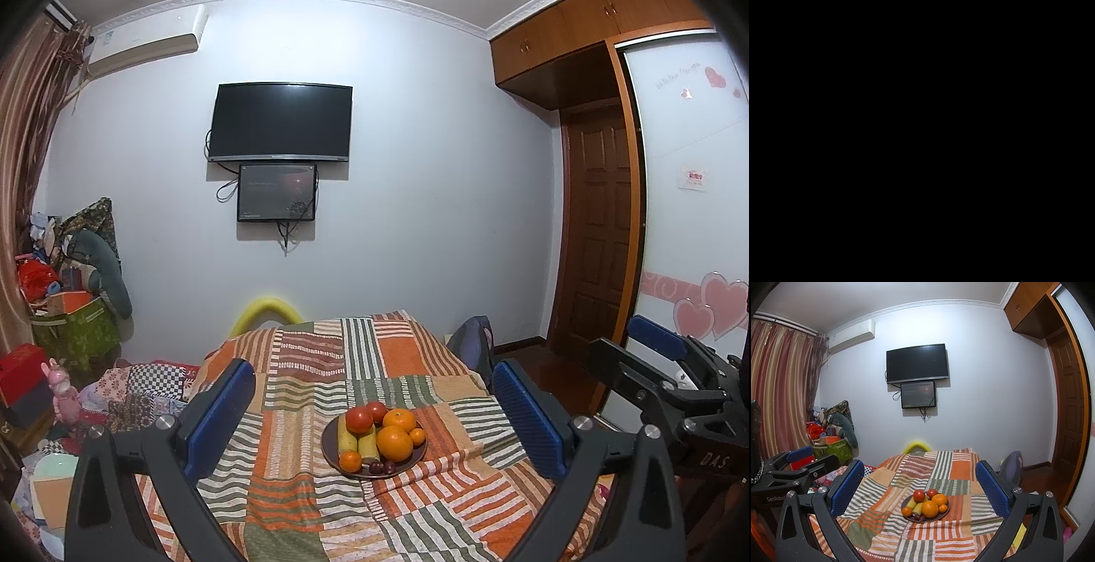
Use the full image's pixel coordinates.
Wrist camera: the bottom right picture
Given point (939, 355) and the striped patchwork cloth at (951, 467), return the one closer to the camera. striped patchwork cloth at (951, 467)
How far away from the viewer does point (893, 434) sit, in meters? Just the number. 1.667
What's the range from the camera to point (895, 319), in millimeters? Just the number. 1451
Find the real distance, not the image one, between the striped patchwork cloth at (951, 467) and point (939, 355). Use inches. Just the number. 48.1
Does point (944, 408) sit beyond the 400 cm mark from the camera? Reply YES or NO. NO
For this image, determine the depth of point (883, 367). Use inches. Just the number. 62.1
